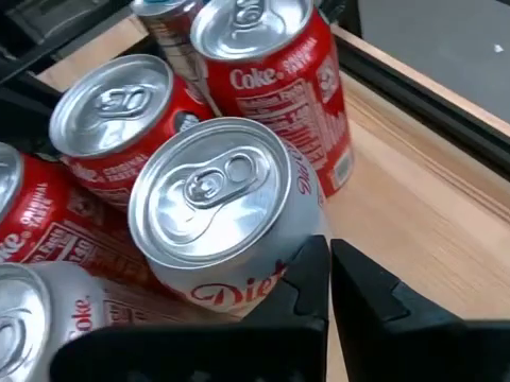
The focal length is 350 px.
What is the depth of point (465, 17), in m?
1.538
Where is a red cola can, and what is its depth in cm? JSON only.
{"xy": [33, 219], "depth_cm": 12.8}
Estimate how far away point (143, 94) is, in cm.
13.6
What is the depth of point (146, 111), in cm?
13.2
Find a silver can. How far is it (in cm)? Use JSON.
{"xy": [226, 202], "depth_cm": 10.7}
